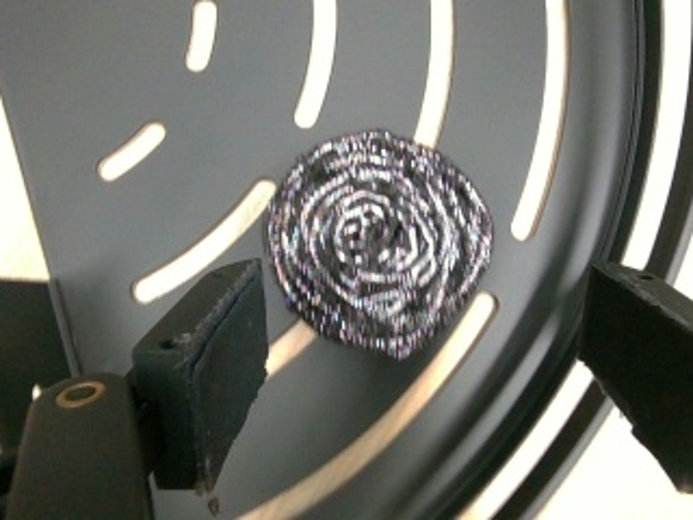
The dark metal tray at pixel (87,98) or the steel scrubber at pixel (380,241): which one is farther away from the camera? The dark metal tray
Does pixel (668,72) sit beyond the 3.6in mark from the camera? Write 1 for yes and 0 for no. 1
Determine whether pixel (475,163) or pixel (332,289) is closer to the camera. Pixel (332,289)
Please tell me the depth of pixel (83,150) as seen from the camera. Answer in inches. 6.3in
